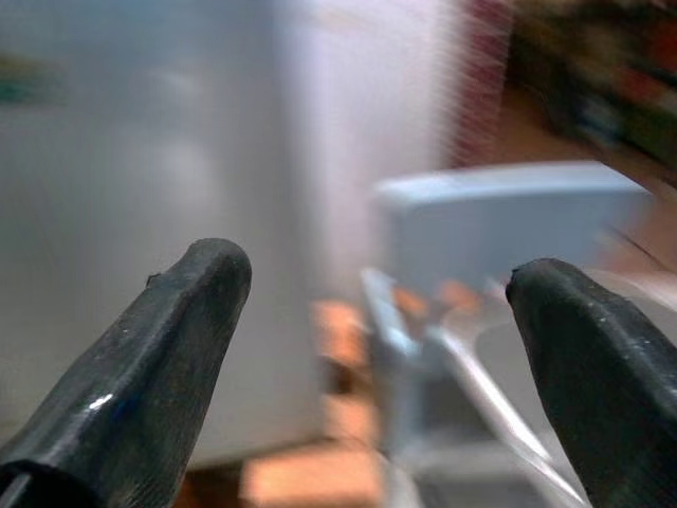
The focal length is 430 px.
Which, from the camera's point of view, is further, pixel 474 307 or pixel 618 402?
pixel 474 307

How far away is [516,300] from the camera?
0.100 meters

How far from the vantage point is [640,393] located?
6.1 centimetres

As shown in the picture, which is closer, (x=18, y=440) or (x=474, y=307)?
(x=18, y=440)

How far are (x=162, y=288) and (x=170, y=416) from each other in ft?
0.070

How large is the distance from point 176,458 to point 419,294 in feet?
1.968

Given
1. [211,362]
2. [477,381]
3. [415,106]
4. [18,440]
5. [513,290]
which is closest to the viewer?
[18,440]

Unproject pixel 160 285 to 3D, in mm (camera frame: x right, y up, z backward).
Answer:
(-31, -6, -75)

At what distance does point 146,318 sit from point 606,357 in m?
0.073

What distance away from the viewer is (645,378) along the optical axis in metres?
0.061

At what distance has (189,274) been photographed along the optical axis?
80 millimetres

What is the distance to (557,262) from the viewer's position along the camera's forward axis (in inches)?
3.68

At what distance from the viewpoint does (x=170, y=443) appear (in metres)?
0.065

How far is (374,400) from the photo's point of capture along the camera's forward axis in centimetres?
83.4

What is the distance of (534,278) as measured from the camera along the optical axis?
3.64 inches

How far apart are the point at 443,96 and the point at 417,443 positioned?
2.334 feet

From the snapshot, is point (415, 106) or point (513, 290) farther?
point (415, 106)

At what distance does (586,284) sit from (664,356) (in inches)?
0.85

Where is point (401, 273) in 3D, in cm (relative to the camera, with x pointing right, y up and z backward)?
(9.2, -3.2, -61.6)

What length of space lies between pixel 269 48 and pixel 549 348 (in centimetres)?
37.0

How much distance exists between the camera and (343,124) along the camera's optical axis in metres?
0.806

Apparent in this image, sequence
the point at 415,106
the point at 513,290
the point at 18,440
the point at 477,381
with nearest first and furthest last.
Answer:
the point at 18,440
the point at 513,290
the point at 477,381
the point at 415,106

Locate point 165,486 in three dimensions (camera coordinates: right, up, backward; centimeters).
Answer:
(-2.7, -3.7, -6.7)
